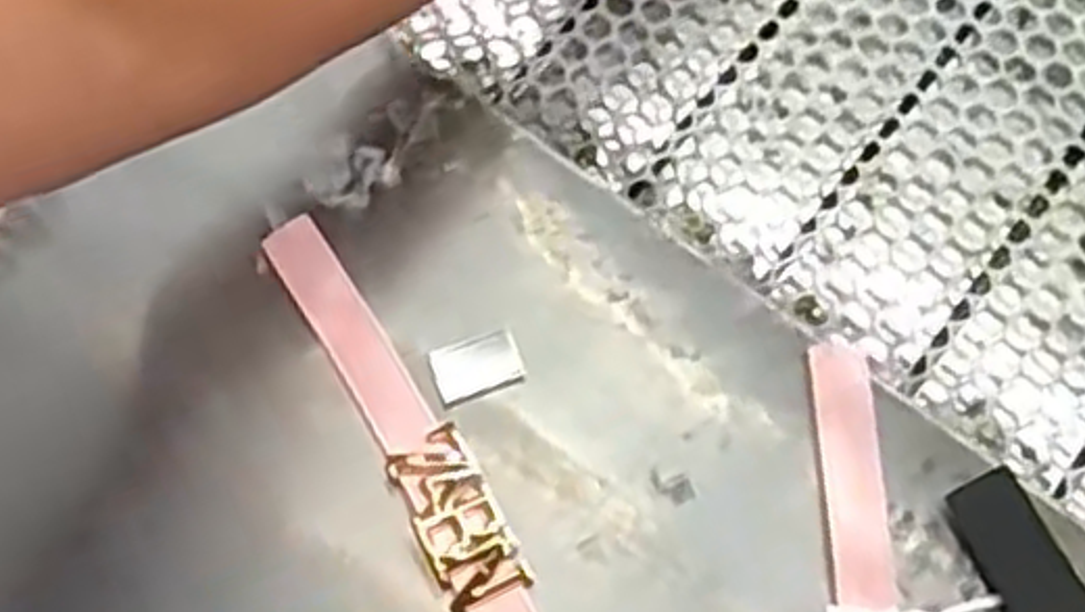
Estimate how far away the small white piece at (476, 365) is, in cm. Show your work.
Endpoints: (432, 382), (522, 357)
Physical span ≈ 3.3 cm
Span in the image = √((522 − 432)² + (382 − 357)²) = 93 px
Focal length ≈ 1300 px
Distance from the camera = focal length × physical span ÷ span in the image = 1300 × 3.3 ÷ 93 = 46.1 cm
